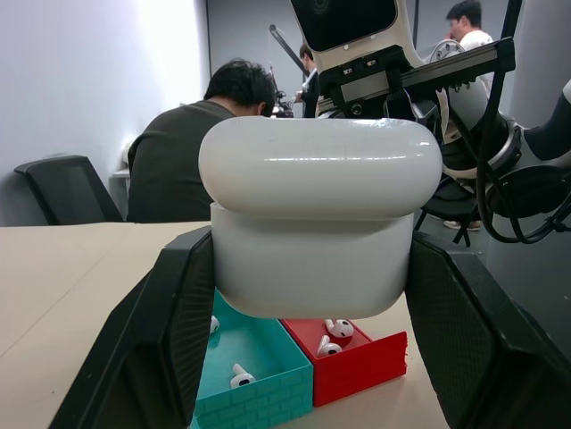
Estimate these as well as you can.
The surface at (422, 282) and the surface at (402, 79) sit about 10.5 cm from each other.
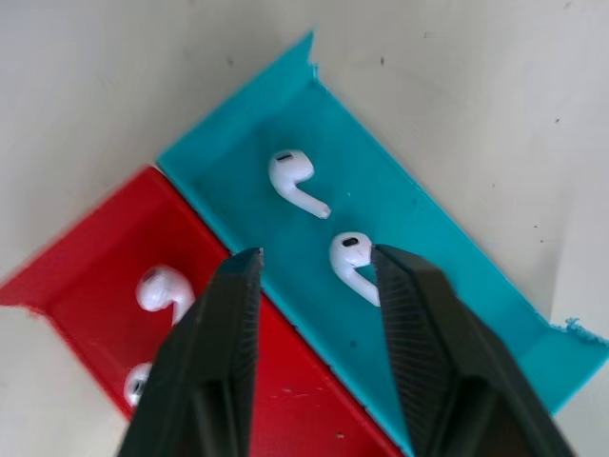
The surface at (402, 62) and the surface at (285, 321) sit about 13.1 cm from each other.
